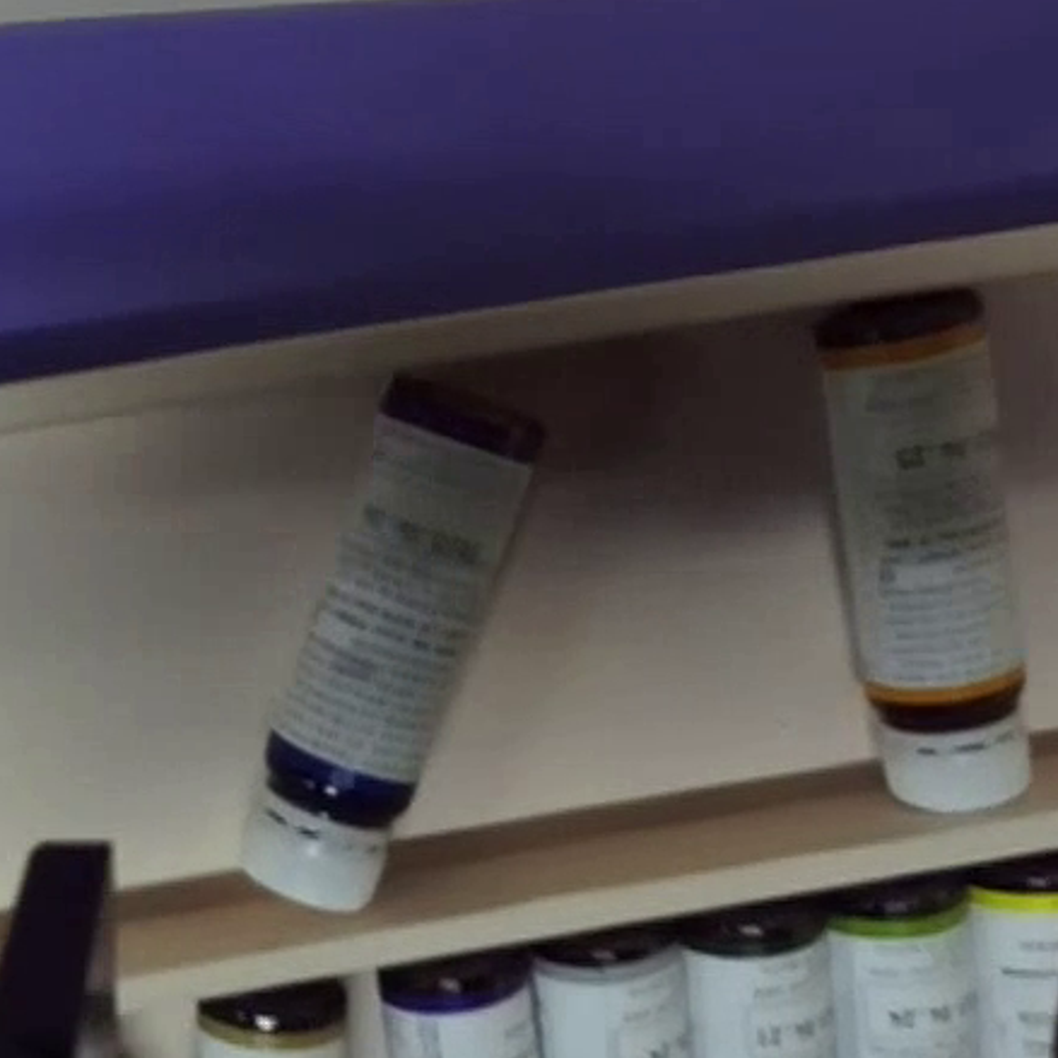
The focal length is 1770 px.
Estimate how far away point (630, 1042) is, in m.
0.277
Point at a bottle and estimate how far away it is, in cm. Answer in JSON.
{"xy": [444, 468], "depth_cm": 25.4}
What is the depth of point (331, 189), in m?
0.266
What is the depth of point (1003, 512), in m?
0.270
